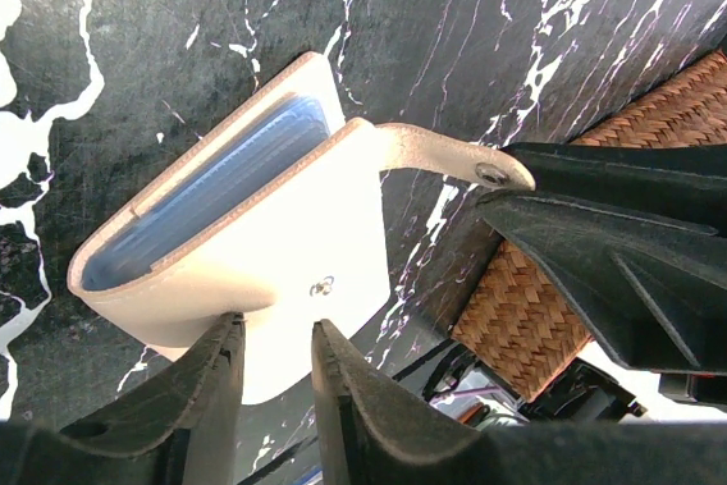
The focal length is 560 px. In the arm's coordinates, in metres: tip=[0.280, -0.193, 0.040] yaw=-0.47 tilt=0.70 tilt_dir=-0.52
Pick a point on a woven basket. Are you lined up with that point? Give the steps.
Woven basket: pixel (717, 105)
Spot straight below the gripper: (266, 316)
Error right in the image ≈ 0.379 m
Error up in the image ≈ -0.100 m (as if seen from straight overhead; perspective puts the point's pixel above the landing spot)
Image right, in the arm's axes = (cos(yaw), sin(yaw)) = (cos(-0.47), sin(-0.47)) = (0.892, -0.453)
Image up, in the arm's axes = (-sin(yaw), cos(yaw)) = (0.453, 0.892)
Move = error right * image right + error up * image up = 0.379 * (0.892, -0.453) + (-0.100) * (0.453, 0.892) = (0.293, -0.261) m
New position = tip + move = (0.280, -0.193) + (0.293, -0.261) = (0.573, -0.454) m
Length of the move = sqrt(0.293^2 + (-0.261)^2) = 0.392 m
Lined up (within 0.02 m)? 0.392 >= 0.02, so no
